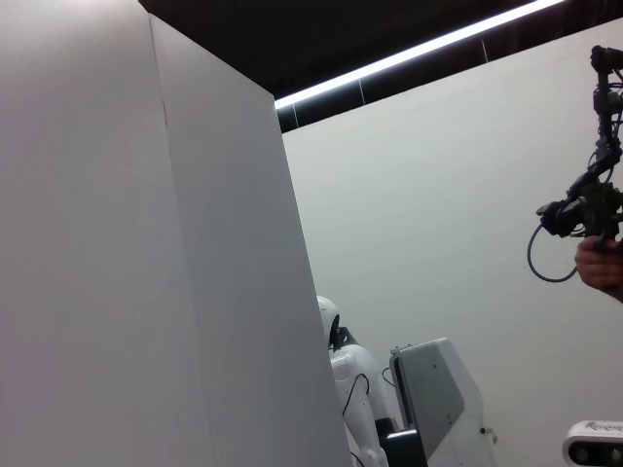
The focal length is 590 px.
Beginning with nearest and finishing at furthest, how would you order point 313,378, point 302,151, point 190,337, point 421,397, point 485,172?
1. point 190,337
2. point 313,378
3. point 421,397
4. point 485,172
5. point 302,151

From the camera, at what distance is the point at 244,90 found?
132.4cm

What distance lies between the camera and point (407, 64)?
15.938 feet

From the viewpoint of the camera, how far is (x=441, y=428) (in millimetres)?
2084

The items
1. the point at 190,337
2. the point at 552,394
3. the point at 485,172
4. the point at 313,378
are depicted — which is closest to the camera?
the point at 190,337

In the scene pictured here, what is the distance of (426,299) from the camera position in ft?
10.07

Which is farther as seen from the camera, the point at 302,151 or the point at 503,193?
the point at 302,151

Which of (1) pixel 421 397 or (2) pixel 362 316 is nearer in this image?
(1) pixel 421 397

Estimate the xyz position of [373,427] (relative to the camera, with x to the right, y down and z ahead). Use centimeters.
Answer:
(24.4, 68.8, 213.5)

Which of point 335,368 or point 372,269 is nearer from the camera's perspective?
point 335,368

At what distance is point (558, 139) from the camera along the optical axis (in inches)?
119.64

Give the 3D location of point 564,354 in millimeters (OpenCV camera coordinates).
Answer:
(1197, 549, 2766)

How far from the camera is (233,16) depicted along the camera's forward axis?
4.47 meters

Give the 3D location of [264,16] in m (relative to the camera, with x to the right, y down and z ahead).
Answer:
(-0.307, -1.661, 4.492)

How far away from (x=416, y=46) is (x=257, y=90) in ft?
12.05

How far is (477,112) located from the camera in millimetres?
3248

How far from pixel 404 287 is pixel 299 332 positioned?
2.03 m

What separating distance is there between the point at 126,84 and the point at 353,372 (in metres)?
1.52

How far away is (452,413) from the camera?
6.813 ft

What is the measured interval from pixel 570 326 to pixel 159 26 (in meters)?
2.41

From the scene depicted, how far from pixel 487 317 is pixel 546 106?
1.15m

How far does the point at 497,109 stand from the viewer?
10.527ft

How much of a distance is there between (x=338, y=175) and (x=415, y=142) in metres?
0.47
